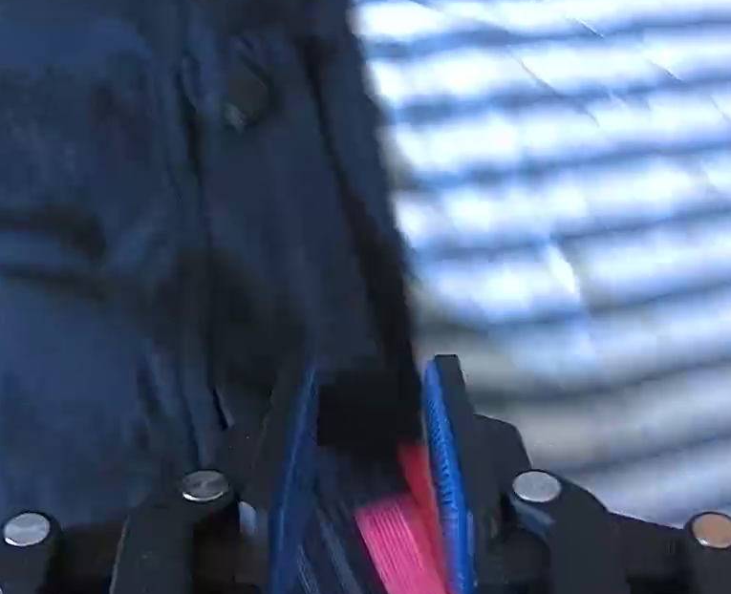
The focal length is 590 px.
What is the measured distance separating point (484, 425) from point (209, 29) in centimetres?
13.5

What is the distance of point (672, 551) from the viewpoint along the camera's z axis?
0.066 metres

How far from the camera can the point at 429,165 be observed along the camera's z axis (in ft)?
0.506

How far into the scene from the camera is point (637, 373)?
143 mm

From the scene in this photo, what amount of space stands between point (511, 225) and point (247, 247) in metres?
0.068

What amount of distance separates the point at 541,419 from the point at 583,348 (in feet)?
0.070

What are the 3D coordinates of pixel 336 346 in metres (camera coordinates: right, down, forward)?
(-0.007, 0.012, 0.143)

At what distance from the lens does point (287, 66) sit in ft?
0.510

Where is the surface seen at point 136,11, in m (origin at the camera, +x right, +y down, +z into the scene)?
(-0.072, -0.087, 0.158)

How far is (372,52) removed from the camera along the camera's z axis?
0.159 meters

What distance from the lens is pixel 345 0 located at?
161 millimetres

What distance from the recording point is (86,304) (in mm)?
144

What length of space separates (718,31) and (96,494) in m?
0.226

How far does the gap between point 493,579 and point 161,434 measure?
9.6cm

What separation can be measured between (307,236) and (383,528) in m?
0.074

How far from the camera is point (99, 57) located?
158 mm

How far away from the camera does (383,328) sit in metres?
0.146

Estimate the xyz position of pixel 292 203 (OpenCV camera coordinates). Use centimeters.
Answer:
(-1.9, -2.4, 15.0)
